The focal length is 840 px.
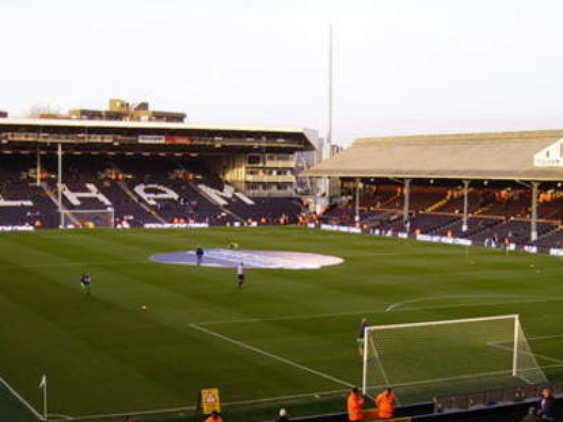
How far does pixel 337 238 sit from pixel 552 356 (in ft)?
138

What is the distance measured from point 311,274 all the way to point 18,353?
72.5 ft

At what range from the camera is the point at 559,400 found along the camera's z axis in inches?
830

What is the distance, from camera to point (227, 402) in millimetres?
21630

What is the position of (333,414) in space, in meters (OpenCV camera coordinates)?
(1.24, 4.94, 20.50)

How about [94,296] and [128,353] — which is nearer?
[128,353]

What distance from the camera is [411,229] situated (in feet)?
239

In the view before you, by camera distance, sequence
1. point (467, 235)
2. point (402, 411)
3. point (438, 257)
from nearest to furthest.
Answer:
point (402, 411)
point (438, 257)
point (467, 235)

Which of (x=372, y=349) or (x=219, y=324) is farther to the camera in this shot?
(x=219, y=324)

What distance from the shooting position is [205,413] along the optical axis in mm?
19408

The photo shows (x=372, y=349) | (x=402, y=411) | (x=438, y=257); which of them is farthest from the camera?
(x=438, y=257)

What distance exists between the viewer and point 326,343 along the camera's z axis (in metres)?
28.9

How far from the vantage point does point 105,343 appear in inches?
1091

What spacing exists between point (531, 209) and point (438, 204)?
1115cm

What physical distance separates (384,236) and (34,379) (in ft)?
169

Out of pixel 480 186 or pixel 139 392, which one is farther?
pixel 480 186

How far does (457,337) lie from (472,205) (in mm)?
49521

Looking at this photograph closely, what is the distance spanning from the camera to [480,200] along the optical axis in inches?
3060

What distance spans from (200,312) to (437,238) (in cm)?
3873

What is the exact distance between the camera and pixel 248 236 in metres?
69.9

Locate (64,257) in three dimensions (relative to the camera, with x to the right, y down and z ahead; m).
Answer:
(-13.71, 2.91, 52.35)

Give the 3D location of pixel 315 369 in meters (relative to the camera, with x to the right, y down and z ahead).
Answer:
(1.01, 4.77, 25.39)

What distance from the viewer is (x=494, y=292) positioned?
41.2 meters
